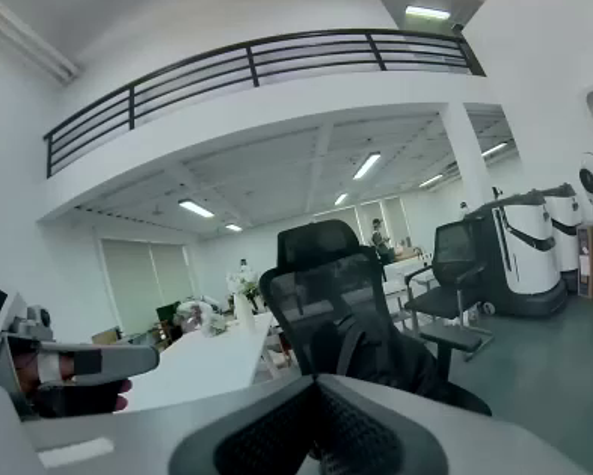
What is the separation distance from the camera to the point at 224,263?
17.691ft

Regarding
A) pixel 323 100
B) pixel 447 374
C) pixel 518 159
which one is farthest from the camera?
pixel 518 159

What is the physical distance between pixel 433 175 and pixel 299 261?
5347 mm

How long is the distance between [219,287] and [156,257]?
66.27 inches

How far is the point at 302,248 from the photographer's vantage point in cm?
92.7

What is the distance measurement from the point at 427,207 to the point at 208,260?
5.625 metres

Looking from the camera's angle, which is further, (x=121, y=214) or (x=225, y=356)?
(x=121, y=214)

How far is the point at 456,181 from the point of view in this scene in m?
5.079

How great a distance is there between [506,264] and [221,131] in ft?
9.483

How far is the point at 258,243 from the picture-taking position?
217.09 inches

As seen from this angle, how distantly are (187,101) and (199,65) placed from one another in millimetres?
497

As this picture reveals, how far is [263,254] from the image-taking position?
5497 mm

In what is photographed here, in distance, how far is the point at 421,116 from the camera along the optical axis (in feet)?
9.696

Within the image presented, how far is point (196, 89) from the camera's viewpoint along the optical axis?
2.370 meters

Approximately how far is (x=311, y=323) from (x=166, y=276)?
5.510 metres

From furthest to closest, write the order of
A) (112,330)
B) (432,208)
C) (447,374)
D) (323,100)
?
1. (432,208)
2. (112,330)
3. (323,100)
4. (447,374)

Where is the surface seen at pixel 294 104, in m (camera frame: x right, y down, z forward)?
(-0.030, -1.331, 2.162)

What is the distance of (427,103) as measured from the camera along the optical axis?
2200 mm

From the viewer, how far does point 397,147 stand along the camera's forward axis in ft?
12.670

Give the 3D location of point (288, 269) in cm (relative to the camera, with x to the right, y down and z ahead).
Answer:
(-3.1, 12.5, 89.8)

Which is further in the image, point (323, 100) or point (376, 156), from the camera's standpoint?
point (376, 156)

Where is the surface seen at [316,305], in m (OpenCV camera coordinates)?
(0.076, 0.270, 0.877)

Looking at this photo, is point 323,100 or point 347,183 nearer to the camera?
point 323,100
